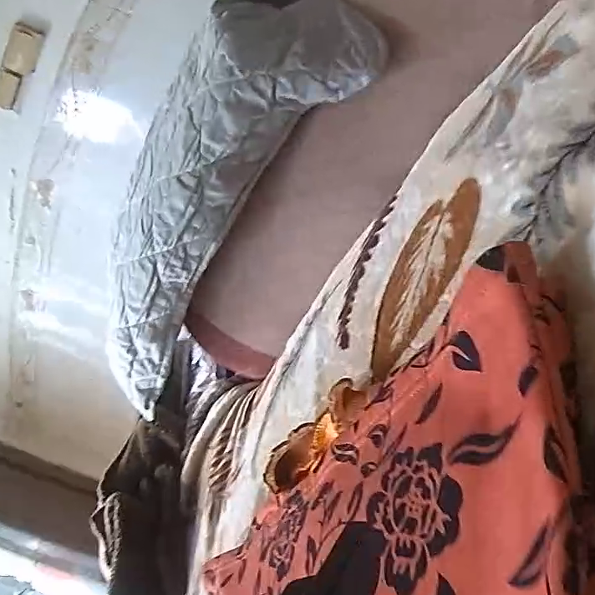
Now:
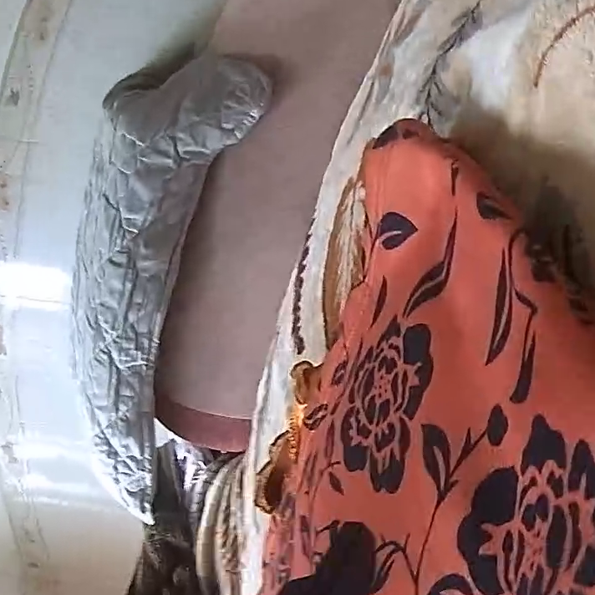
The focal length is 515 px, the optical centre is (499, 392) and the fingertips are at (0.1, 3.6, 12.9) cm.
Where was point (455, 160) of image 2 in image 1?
[539, 357]
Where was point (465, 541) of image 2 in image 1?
out of view
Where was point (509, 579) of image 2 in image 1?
out of view
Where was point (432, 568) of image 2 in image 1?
out of view
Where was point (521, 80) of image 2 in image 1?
out of view
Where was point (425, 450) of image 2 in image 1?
out of view
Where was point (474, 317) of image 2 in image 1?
[509, 535]
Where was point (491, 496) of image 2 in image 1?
out of view
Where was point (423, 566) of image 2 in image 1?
out of view
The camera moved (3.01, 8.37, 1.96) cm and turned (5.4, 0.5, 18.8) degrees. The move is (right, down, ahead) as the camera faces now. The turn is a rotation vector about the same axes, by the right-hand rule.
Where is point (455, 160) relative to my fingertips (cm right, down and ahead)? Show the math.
In image 1: (539, 357)
Lens distortion: too large to triangulate
Depth ≈ 18.2 cm
Right of the camera ≈ -1.7 cm
Down from the camera ≈ -8.9 cm
Offset = (right, down, depth) − fingertips = (-1.7, -8.9, 18.2) − (0.1, 3.6, 12.9) = (-1.8, -12.5, 5.3) cm
Is that point where the fingertips would close? no
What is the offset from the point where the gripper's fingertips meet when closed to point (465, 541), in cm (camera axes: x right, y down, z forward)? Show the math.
In image 1: out of view, so can't triangulate
Depth ≈ 13.8 cm
Right of the camera = (x − centre x) × depth ÷ focal length = (465 − 499) × 13.8 ÷ 515 = -0.9 cm
Down from the camera = (y − centre y) × depth ÷ focal length = (541 − 392) × 13.8 ÷ 515 = 4.0 cm
Offset = (right, down, depth) − fingertips = (-0.9, 4.0, 13.8) − (0.1, 3.6, 12.9) = (-1.0, 0.4, 0.9) cm
Is that point where the fingertips would close? maybe
